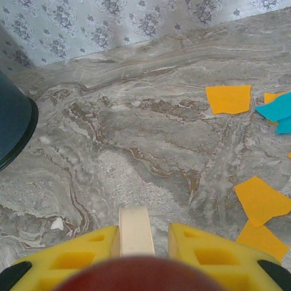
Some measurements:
If I'm looking through this camera, how far away is the spot at <82, 201>? In mm, please.
Answer: approx. 344 millimetres
If I'm looking through this camera, how far away is the spot at <287, 231>? In mm, please.
Answer: approx. 244 millimetres
If I'm looking through this camera, how far away is the spot at <89, 243>? In mm, please.
Answer: approx. 75 millimetres
If I'm looking through this camera, how far away is the spot at <193, 132>? In mm, please.
Answer: approx. 350 millimetres
If I'm looking through this camera, how far away is the spot at <206, 65>? In mm, please.
Answer: approx. 423 millimetres
If I'm looking through this camera, how far away is the spot at <71, 196>? In mm, please.
Answer: approx. 355 millimetres
depth from camera for the spot at <251, 26>
In mm, please.
Answer: approx. 445 millimetres
